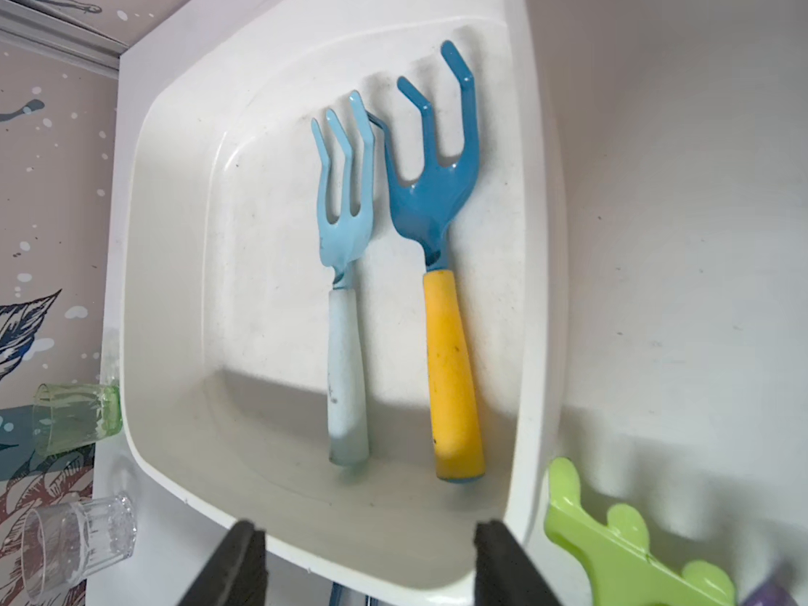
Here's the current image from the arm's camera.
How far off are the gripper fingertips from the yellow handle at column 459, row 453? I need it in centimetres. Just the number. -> 16.4
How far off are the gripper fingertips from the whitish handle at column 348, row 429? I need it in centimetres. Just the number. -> 21.0
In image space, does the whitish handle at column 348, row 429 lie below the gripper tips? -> no
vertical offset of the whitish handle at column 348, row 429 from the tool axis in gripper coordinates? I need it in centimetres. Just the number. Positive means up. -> -13.1
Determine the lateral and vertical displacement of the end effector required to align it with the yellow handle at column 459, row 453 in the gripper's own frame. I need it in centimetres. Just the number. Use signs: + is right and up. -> 4.7, -10.2
